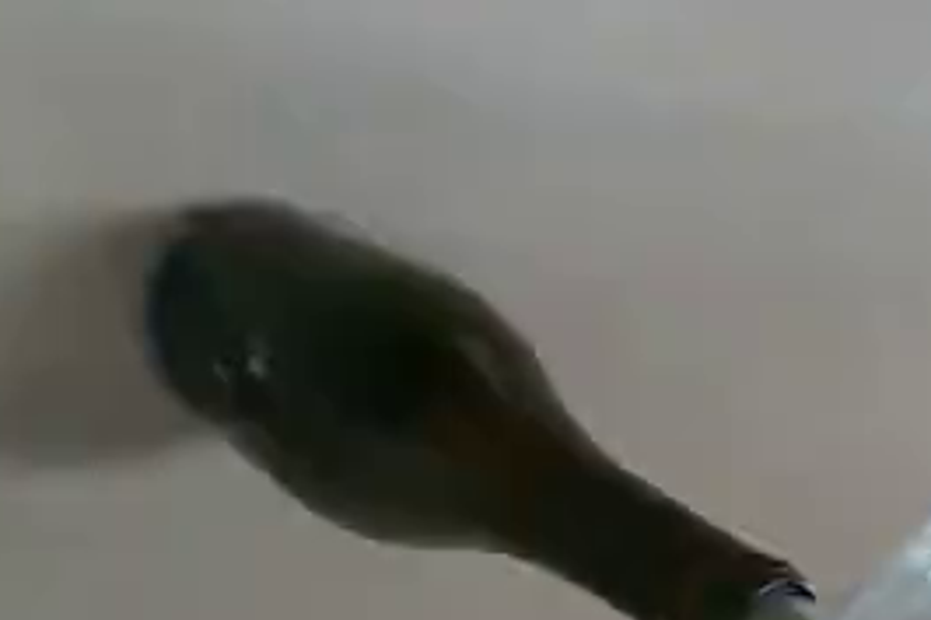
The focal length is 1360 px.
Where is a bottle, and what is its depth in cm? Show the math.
Pixel: (362, 373)
Endpoints: (433, 545), (526, 345)
Size in pixels = √((526 − 433)² + (545 − 345)²) = 221 px
Real size ≈ 6.2 cm
Distance = focal length × real size / size in pixels = 1360 × 6.2 / 221 = 38.2 cm
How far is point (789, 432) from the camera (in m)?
0.703
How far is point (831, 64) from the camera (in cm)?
63.4
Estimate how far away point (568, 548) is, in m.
0.327
